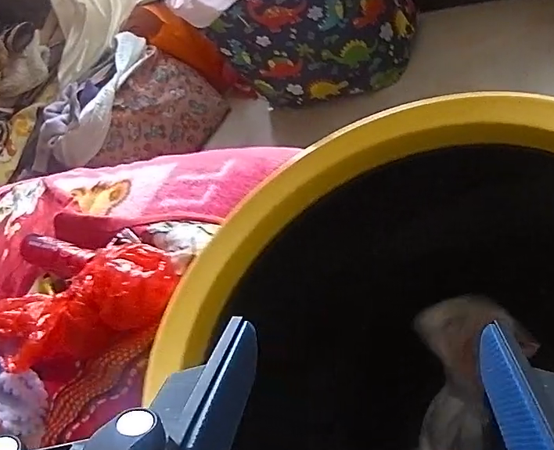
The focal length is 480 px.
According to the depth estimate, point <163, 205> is 38.6 cm from the camera.
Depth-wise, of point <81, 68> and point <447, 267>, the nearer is point <447, 267>.
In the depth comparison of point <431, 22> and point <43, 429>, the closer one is point <43, 429>.
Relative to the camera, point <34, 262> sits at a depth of 38.8 cm.
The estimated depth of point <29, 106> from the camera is 162.9 cm.
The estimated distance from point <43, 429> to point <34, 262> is 15.3 cm.
